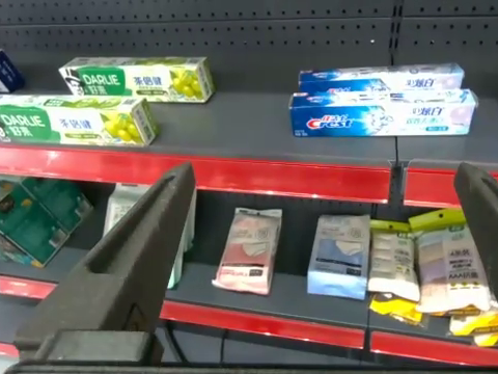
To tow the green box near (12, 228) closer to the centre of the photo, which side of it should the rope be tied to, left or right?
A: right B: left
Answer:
A
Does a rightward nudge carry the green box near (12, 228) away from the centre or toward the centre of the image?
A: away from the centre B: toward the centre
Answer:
B
